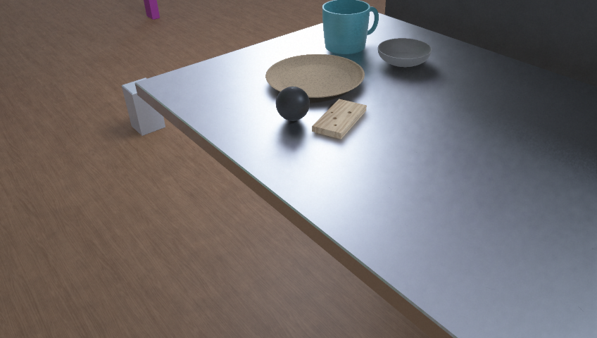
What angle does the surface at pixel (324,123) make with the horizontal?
0°
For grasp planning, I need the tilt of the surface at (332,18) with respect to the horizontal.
89°
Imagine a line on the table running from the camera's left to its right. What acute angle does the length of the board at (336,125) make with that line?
61°
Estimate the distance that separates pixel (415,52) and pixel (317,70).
8.4 inches
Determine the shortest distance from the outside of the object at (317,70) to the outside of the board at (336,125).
0.4 inches
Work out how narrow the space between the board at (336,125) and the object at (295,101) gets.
0.9 inches
